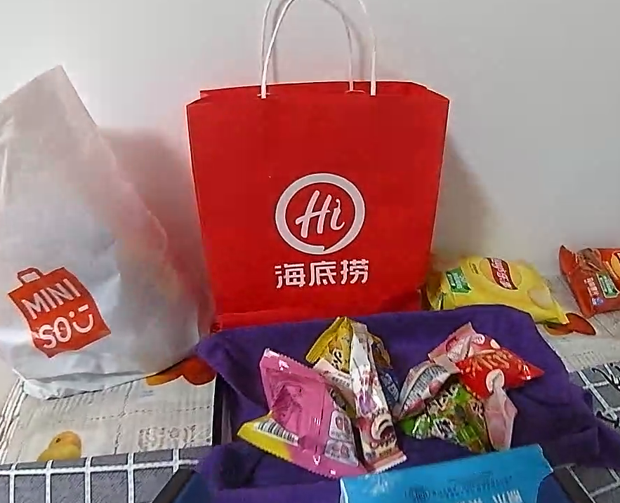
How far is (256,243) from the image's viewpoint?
42.0 cm

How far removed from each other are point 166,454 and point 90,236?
19.9 cm

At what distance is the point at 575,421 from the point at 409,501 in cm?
19.3

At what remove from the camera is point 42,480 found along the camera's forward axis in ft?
0.967

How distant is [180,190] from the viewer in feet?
1.576

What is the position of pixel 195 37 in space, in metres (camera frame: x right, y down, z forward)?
(-0.123, -0.228, 0.401)

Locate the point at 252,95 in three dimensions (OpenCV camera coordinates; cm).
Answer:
(-6.3, -16.7, 43.5)

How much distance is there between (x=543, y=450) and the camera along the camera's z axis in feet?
0.937

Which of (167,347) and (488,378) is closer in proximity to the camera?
(488,378)

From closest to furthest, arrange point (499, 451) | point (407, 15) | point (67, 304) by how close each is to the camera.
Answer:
1. point (499, 451)
2. point (67, 304)
3. point (407, 15)

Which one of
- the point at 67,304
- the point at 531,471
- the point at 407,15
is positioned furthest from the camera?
the point at 407,15

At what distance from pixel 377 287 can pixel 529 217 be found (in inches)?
10.99

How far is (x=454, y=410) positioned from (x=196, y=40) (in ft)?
1.410

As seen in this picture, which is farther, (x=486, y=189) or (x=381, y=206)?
(x=486, y=189)

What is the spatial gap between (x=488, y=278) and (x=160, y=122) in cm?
43.2

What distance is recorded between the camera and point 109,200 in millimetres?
357

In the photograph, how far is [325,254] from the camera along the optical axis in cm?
43.3

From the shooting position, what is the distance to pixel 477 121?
489 millimetres

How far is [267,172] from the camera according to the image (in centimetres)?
38.6

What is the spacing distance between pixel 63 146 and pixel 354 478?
0.341m

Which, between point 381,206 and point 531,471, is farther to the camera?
point 381,206

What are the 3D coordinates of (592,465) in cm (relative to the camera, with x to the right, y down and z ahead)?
(25.6, 18.3, 29.3)

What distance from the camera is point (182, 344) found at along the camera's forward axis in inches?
17.65
